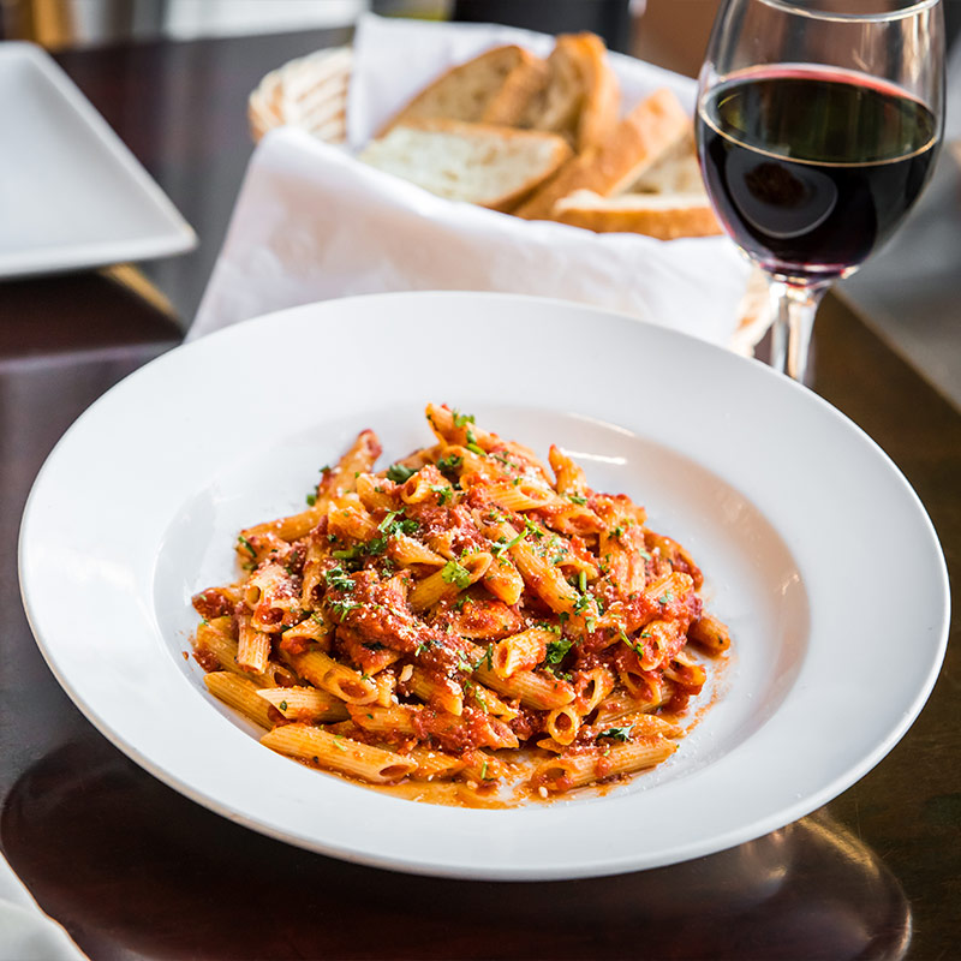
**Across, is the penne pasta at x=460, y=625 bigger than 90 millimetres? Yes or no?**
Yes.

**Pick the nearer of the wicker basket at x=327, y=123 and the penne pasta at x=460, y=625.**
penne pasta

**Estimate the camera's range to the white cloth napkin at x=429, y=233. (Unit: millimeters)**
768

